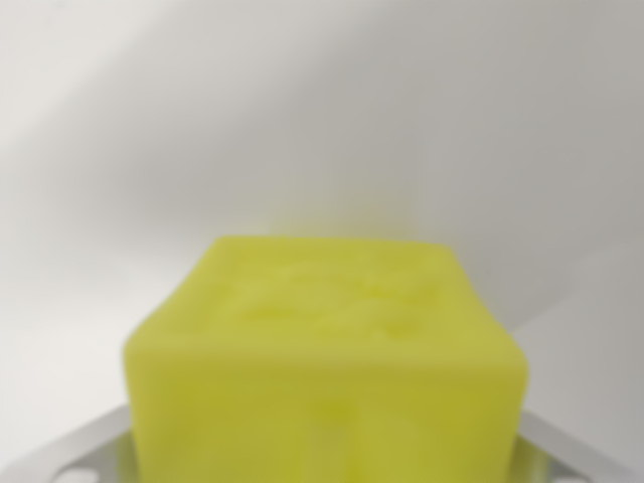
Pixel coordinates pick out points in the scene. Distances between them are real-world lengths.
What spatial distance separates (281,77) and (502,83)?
2.11 inches

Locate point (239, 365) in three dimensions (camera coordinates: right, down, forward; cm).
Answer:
(-1.5, 2.0, 8.3)

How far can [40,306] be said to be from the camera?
142 millimetres

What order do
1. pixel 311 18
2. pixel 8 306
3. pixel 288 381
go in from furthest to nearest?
1. pixel 8 306
2. pixel 311 18
3. pixel 288 381

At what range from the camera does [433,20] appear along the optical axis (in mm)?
120

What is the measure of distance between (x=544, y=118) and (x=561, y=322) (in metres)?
0.056

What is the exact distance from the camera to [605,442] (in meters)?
0.152

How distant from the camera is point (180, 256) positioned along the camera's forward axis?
137 mm

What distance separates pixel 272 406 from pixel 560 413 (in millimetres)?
103

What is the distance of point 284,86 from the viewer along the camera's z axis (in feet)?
0.408

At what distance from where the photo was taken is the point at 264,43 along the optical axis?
12.2cm

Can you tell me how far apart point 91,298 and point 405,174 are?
92 millimetres

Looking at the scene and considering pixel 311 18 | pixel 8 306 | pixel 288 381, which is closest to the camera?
pixel 288 381

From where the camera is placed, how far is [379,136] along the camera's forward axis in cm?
12.7

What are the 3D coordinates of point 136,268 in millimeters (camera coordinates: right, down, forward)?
(-52, 7, 138)

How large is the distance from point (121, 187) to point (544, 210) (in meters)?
0.110

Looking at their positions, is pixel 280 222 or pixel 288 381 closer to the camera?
pixel 288 381

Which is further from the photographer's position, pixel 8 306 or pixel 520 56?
pixel 8 306

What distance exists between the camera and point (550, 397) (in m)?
0.148

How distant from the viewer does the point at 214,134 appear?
12.8cm

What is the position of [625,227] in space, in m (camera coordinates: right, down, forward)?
(0.077, -0.004, 0.134)

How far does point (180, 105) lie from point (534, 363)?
118 mm
